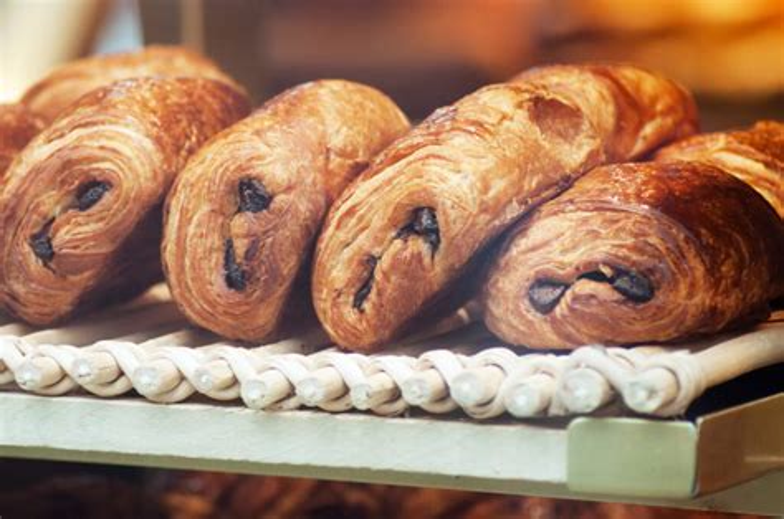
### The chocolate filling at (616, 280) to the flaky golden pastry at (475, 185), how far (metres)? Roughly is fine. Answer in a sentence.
Taking depth into account, the chocolate filling at (616, 280) and the flaky golden pastry at (475, 185) are 0.05 m apart.

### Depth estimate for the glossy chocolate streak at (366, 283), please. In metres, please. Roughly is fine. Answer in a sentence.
The picture puts the glossy chocolate streak at (366, 283) at a depth of 0.65 m.

